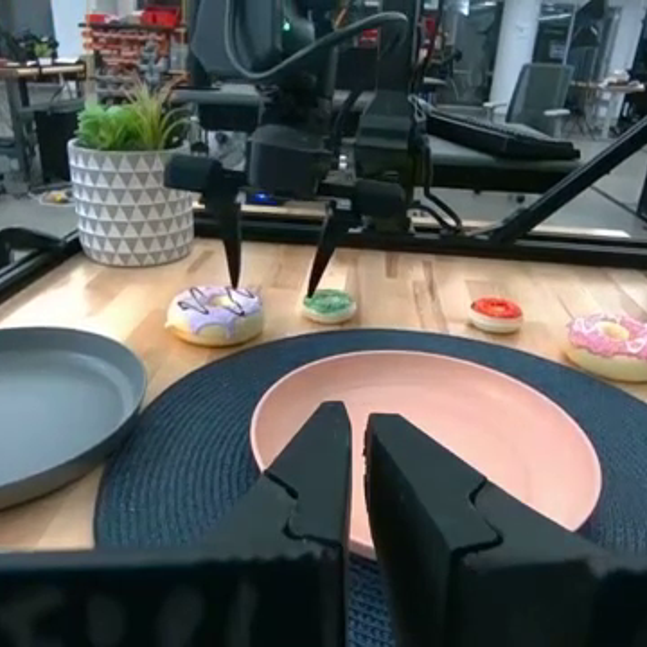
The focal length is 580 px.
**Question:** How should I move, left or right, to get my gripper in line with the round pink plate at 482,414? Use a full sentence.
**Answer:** The round pink plate at 482,414 is positioned to the gripper's right.

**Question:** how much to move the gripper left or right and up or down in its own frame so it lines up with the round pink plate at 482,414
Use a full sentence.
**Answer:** In the gripper's own frame, pointing the fingers straight at the round pink plate at 482,414 calls for a shift of 106 millimeters right and 134 millimeters down.

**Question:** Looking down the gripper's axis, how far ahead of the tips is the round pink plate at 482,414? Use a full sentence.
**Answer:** Along the tool axis, the round pink plate at 482,414 sits beyond the tool tip by 257 millimeters.

